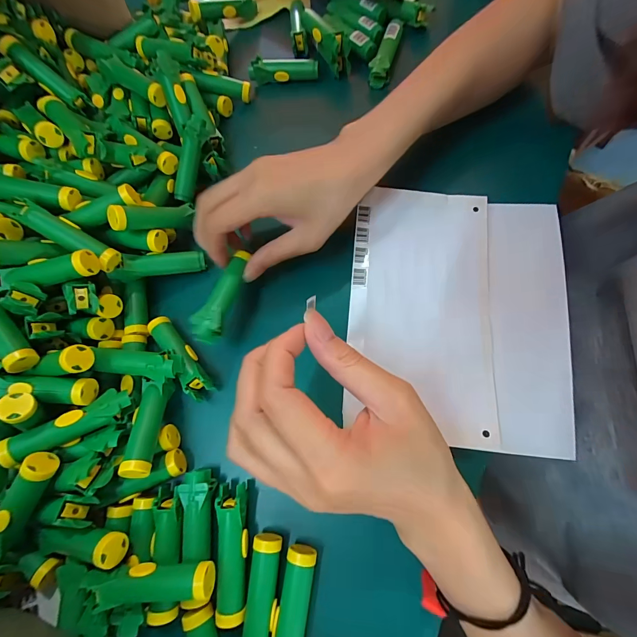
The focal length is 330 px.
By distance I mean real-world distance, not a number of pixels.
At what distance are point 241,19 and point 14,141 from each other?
0.990 feet

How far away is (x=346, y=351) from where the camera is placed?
17.0 cm

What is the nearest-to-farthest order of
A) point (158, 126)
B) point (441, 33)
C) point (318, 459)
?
point (318, 459), point (158, 126), point (441, 33)

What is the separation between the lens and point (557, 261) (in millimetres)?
280

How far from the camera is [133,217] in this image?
0.880 feet

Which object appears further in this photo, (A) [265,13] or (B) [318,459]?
(A) [265,13]

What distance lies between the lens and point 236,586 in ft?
0.711

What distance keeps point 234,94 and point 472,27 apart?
23.8 cm

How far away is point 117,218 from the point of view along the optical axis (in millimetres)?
256

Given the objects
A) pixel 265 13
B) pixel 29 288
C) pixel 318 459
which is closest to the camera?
pixel 318 459

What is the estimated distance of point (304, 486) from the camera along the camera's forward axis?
148 mm

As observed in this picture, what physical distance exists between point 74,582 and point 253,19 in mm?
594

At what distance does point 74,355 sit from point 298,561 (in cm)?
20.6

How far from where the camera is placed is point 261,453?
15.7 cm

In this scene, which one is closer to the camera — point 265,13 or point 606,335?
point 606,335

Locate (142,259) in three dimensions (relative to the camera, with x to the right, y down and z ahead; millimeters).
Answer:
(-153, -51, 283)

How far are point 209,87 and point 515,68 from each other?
0.981ft

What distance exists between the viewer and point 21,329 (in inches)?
9.50

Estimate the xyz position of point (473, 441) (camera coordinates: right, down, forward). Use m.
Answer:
(0.110, 0.087, 0.232)

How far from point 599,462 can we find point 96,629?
14.76 inches

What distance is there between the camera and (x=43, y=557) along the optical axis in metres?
0.232

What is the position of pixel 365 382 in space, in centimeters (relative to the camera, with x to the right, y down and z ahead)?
(2.4, 3.2, 16.5)
